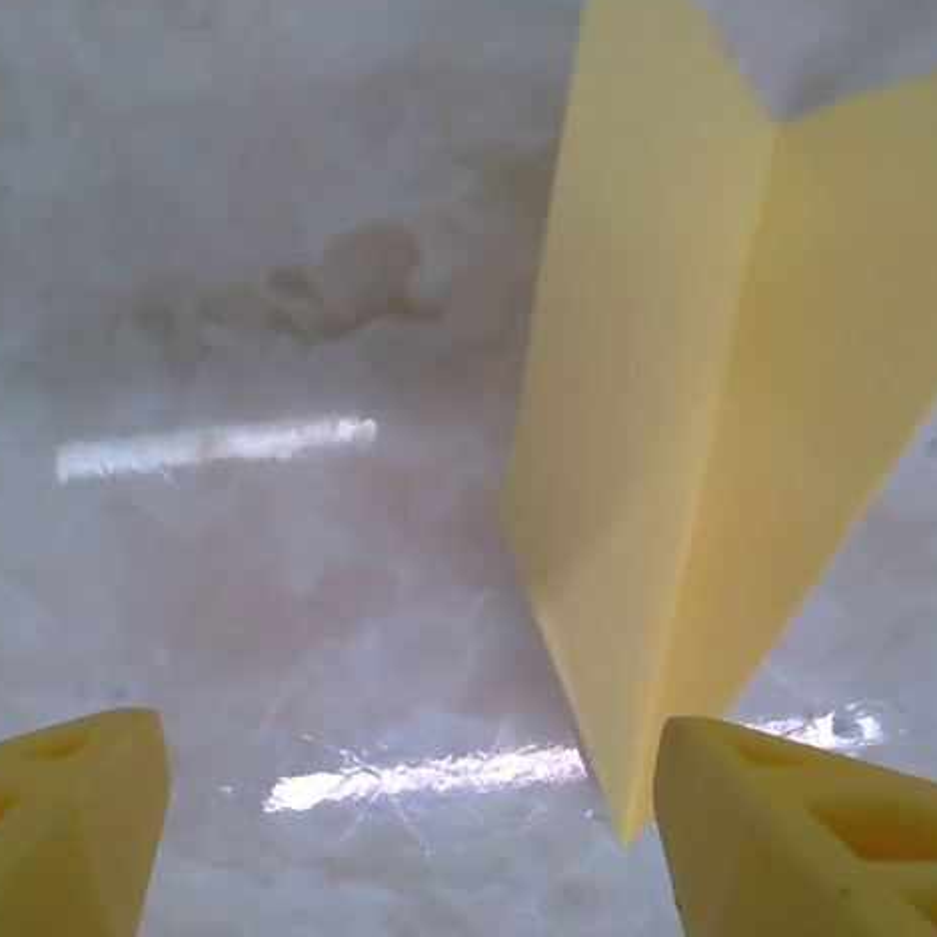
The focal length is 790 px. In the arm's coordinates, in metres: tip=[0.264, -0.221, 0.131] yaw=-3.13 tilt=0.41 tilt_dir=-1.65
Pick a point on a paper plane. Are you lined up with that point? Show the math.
Paper plane: at (720, 378)
Where the gripper would land: (394, 569)
Gap right in the picture: about 0.086 m
Gap up in the picture: about 0.052 m
Picture right, in the arm's axes = (cos(yaw), sin(yaw)) = (cos(-3.13), sin(-3.13)) = (-1.000, -0.012)
Picture up, in the arm's axes = (-sin(yaw), cos(yaw)) = (0.012, -1.000)
Move = gap right * picture right + gap up * picture up = 0.086 * (-1.000, -0.012) + 0.052 * (0.012, -1.000) = (-0.085, -0.053) m
Goal = tip + move = (0.264, -0.221) + (-0.085, -0.053) = (0.179, -0.274) m
Length of the move = sqrt((-0.085)^2 + (-0.053)^2) = 0.100 m
Lined up (within 0.02 m)? 0.100 >= 0.02, so no
